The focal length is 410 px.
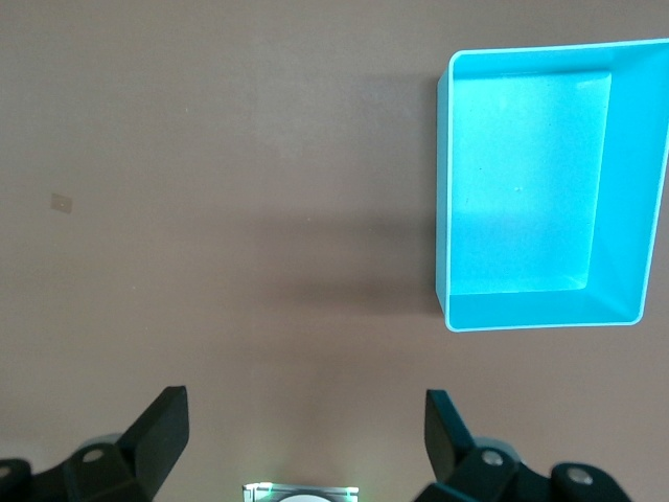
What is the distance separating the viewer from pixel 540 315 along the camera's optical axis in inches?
20.42

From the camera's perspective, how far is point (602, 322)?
49.1 cm

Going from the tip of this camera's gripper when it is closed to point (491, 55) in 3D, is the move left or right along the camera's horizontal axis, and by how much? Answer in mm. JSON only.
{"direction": "right", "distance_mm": 179}

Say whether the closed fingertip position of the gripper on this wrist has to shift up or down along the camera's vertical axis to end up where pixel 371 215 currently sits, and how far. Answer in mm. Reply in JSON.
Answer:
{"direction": "up", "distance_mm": 111}

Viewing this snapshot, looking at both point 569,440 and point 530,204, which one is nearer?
point 530,204

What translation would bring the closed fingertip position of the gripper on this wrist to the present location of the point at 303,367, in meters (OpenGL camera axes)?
(-0.041, -0.118, -0.462)

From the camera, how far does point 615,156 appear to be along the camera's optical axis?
51.7 cm

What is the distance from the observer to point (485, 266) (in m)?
0.58

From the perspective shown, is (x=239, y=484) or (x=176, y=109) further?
(x=239, y=484)

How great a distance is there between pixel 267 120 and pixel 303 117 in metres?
0.05

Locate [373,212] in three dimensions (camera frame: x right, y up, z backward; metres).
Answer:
(0.051, 0.056, -0.566)

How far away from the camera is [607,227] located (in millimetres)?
536

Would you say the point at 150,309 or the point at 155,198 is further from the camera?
the point at 150,309

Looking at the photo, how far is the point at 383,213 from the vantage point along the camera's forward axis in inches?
22.29

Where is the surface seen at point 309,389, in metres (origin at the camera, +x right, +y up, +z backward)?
(-0.043, -0.215, -0.635)

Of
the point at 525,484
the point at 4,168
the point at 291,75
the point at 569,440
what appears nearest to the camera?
the point at 525,484

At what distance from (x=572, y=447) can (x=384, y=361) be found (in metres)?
0.35

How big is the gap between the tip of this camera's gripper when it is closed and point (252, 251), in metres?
0.44

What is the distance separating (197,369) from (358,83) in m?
0.48

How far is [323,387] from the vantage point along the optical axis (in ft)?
2.08

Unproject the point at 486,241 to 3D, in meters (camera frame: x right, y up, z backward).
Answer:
(0.211, 0.016, -0.571)

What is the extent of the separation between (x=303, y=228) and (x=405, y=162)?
16.7 centimetres

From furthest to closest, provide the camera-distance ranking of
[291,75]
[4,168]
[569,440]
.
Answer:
[569,440] > [4,168] > [291,75]

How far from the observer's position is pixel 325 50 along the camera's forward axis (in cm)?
51.6

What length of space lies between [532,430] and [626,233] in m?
0.34

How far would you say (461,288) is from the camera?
589mm

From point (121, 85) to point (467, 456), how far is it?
597 millimetres
